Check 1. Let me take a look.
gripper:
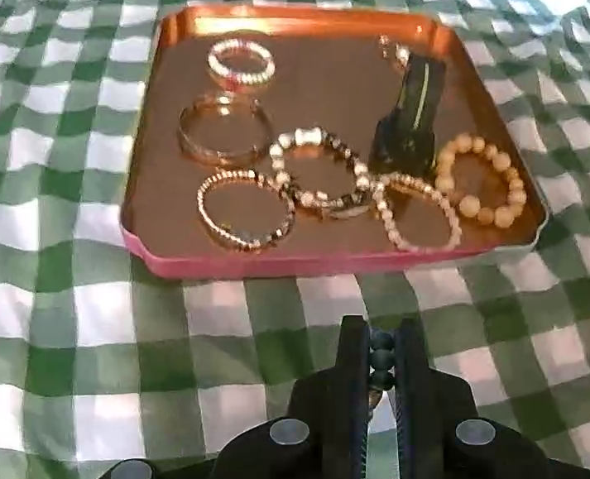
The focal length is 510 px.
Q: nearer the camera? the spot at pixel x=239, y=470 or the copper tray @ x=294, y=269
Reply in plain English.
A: That's the spot at pixel x=239, y=470.
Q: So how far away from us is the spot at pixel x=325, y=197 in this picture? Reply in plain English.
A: It's 294 mm away.
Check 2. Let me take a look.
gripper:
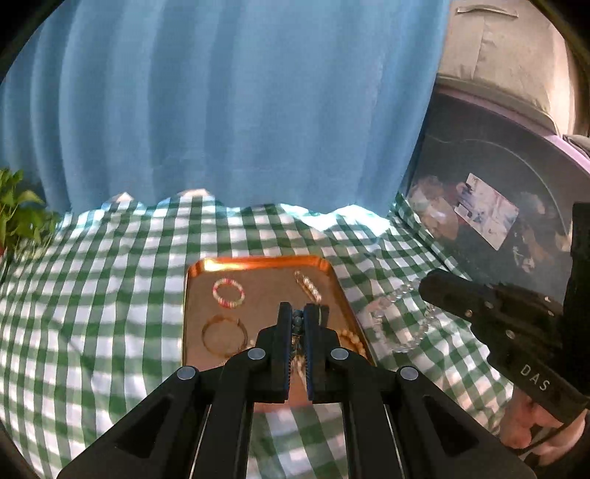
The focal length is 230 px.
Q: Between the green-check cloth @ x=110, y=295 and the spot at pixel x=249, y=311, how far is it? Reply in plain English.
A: roughly 237 mm
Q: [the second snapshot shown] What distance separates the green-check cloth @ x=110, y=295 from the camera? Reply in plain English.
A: Roughly 272 mm.
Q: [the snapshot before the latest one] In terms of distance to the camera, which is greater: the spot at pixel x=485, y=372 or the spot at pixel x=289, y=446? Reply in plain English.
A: The spot at pixel x=485, y=372, I'd say.
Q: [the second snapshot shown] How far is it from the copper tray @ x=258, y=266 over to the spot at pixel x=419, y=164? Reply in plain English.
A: Around 535 mm.
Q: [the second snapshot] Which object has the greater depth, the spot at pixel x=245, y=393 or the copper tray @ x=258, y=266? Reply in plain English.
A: The farther one is the copper tray @ x=258, y=266.
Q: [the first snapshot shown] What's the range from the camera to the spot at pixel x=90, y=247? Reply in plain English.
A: Maybe 261 mm.
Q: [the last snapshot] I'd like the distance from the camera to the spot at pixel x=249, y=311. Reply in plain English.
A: Estimated at 327 mm.
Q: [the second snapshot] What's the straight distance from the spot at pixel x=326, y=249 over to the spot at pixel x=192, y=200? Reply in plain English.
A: The distance is about 348 mm.
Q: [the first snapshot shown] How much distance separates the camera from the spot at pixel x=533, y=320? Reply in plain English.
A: Approximately 259 mm.
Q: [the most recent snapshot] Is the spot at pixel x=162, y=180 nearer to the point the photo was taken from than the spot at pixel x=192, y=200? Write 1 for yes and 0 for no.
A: 1
